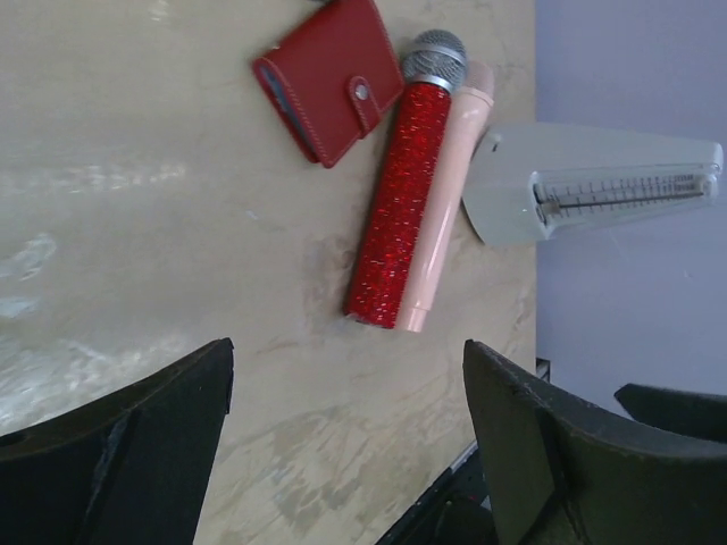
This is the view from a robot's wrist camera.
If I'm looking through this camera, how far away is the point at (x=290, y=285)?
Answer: 11.8 inches
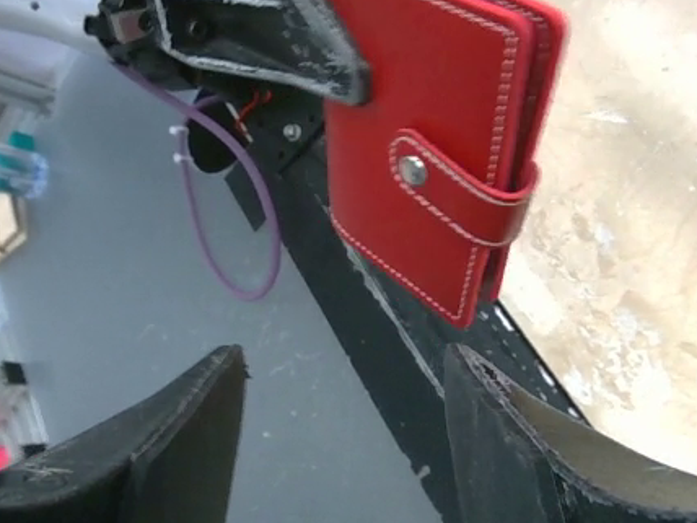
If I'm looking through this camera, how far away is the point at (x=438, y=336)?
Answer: 16.5 inches
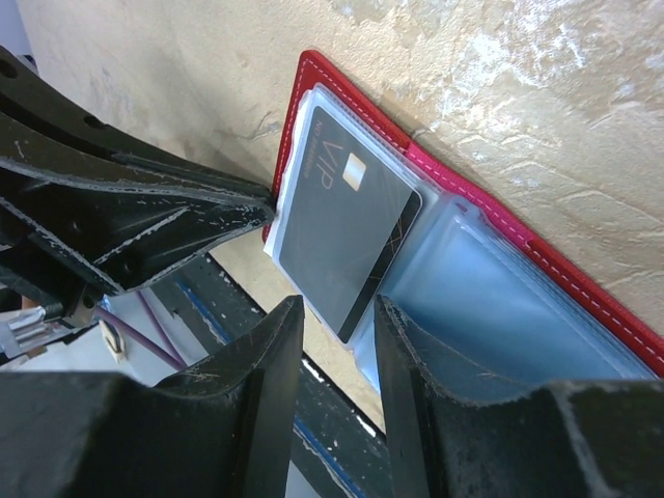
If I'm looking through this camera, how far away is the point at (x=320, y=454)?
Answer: 10.1 inches
